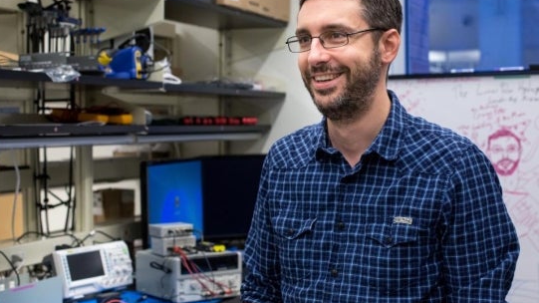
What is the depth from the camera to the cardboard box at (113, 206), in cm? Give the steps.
Edge pixels: (93, 206), (134, 206)
True size across the line of sight ≈ 19.5 cm
Apparent size = 134 − 93 = 41 px
Focal length ≈ 670 px
Distance = focal length × true size / apparent size = 670 × 19.5 / 41 = 318.7 cm
